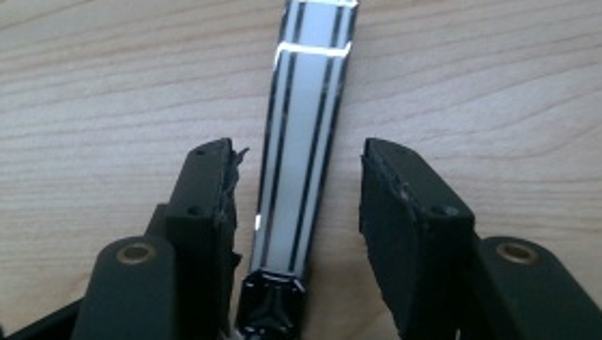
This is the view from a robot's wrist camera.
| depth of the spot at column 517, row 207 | 0.123 m. |
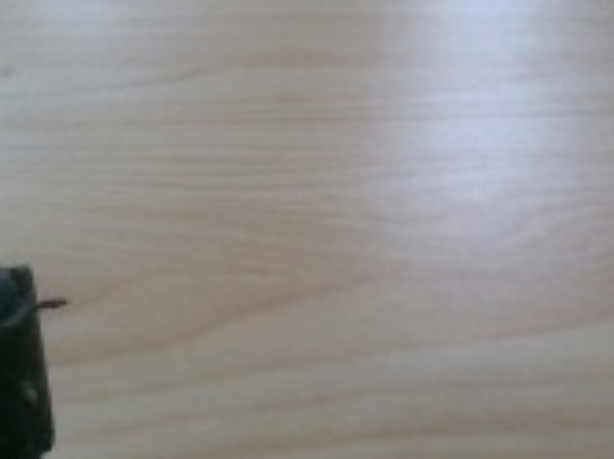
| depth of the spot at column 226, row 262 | 0.200 m. |
